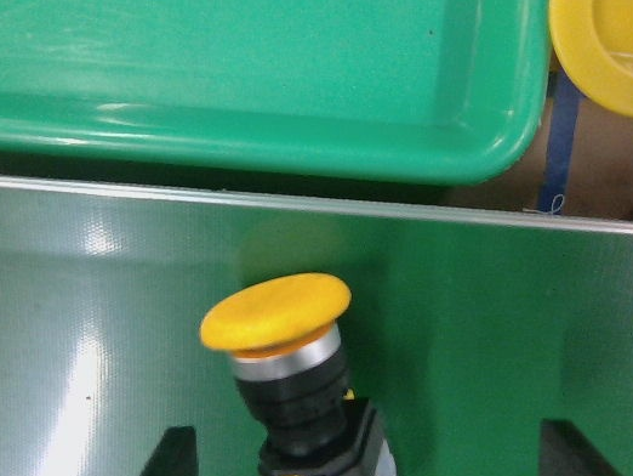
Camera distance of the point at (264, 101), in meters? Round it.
0.22 m.
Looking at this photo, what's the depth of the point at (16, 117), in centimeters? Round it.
20 cm.
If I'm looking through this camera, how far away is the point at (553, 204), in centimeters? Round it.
23 cm.
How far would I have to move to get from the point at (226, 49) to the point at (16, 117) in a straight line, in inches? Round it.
3 in.
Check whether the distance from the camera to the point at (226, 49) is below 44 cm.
Yes.
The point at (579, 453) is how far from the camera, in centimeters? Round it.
12 cm.
